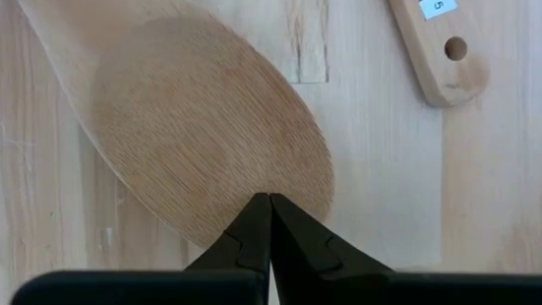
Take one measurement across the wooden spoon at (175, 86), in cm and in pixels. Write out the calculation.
Actual size ≈ 5.9 cm
Edges: (97, 151), (238, 35)
Size in pixels = √((238 − 97)² + (151 − 35)²) = 183 px
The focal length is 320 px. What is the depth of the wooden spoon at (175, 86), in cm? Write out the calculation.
Distance from the camera = focal length × actual size / size in pixels = 320 × 5.9 / 183 = 10.3 cm
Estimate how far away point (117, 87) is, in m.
0.103
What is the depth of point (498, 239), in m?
0.124
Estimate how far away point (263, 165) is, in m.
0.108
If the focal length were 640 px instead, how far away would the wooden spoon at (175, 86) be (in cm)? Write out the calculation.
Distance from the camera = focal length × actual size / size in pixels = 640 × 5.9 / 183 = 20.6 cm
